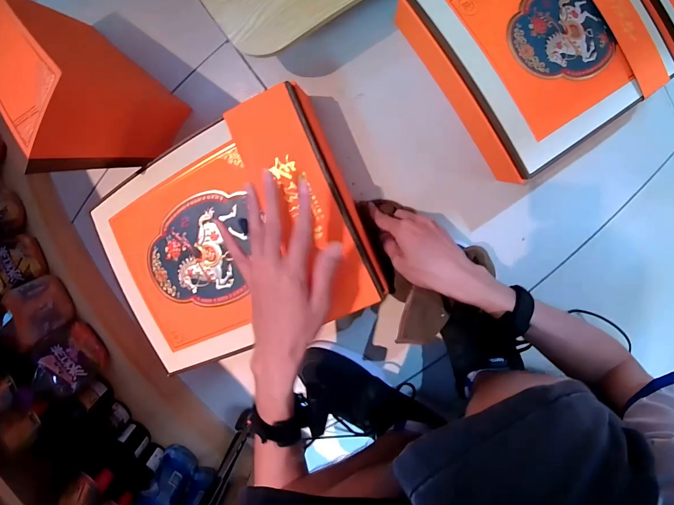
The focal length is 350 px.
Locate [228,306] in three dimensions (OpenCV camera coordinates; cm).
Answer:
(-14.0, 7.0, 43.4)

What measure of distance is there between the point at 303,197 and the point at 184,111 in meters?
0.304

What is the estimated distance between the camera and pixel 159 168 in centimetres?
40.1

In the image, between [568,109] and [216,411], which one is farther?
[216,411]

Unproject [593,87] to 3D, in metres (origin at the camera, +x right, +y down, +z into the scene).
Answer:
(0.312, -0.204, 0.316)

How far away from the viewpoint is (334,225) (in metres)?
0.390

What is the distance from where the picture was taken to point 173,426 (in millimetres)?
543

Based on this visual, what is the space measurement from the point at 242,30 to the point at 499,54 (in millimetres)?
305

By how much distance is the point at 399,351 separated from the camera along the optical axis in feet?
1.797

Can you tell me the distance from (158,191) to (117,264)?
13.3 centimetres

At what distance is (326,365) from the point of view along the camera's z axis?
0.510 m

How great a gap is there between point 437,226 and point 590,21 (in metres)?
0.352

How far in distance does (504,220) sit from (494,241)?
0.035 metres

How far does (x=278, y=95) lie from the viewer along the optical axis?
1.181 ft

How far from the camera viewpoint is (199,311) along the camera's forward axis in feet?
1.440

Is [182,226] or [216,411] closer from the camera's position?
[182,226]

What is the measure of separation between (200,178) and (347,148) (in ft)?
0.676

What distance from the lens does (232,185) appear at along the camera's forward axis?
397 millimetres

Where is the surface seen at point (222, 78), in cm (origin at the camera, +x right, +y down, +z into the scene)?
(-18.4, -25.7, 47.1)

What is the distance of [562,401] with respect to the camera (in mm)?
153
